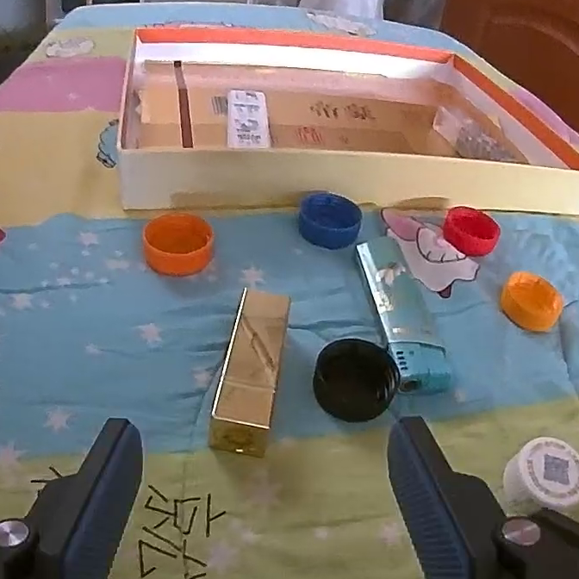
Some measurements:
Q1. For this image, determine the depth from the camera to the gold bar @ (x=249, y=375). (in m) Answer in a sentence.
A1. Relative to the camera, the gold bar @ (x=249, y=375) sits at a depth of 0.17 m.

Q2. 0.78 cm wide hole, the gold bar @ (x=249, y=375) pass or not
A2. nope

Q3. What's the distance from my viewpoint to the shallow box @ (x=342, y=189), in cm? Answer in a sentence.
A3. The distance between the lens and the shallow box @ (x=342, y=189) is 27 cm.

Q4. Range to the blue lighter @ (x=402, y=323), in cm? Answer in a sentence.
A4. The distance between the lens and the blue lighter @ (x=402, y=323) is 20 cm.

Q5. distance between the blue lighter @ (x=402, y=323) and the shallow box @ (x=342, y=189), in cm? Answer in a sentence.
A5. The blue lighter @ (x=402, y=323) and the shallow box @ (x=342, y=189) are 9 cm apart.

